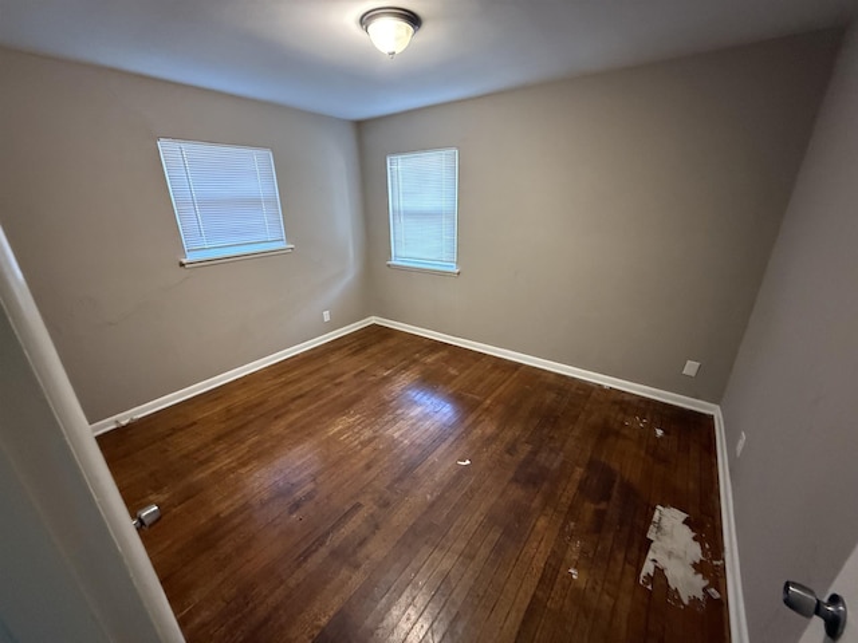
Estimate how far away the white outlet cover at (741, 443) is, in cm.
176.7
